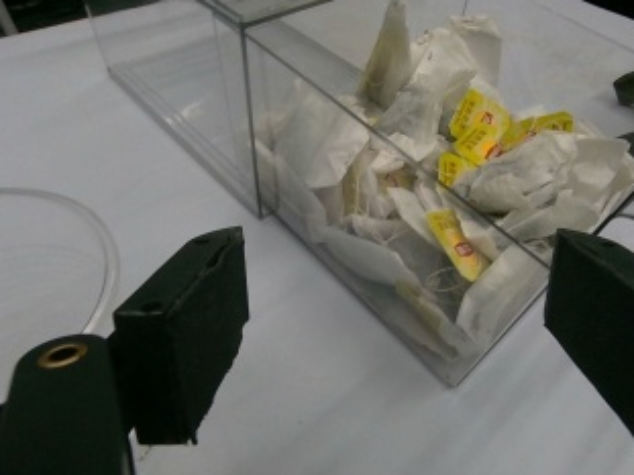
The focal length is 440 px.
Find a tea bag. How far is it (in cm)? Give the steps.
Position in the image: (382, 82)
Opposite edges: (376, 102), (405, 24)
Size in pixels = sqrt((405 - 376)^2 + (102 - 24)^2) = 83 px
Actual size ≈ 4.3 cm
Distance = focal length * actual size / size in pixels = 440 * 4.3 / 83 = 22.8 cm
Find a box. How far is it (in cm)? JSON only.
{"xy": [327, 139], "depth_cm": 20.0}
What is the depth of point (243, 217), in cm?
24.6
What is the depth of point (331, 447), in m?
0.18
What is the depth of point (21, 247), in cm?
22.0
